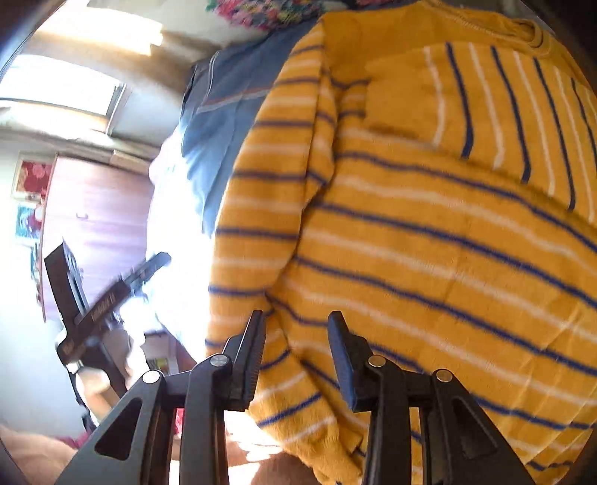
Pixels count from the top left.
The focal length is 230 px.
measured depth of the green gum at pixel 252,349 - no green gum in this image
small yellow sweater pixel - 429,231
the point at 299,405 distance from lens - 14.1 centimetres
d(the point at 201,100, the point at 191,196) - 18.8 centimetres
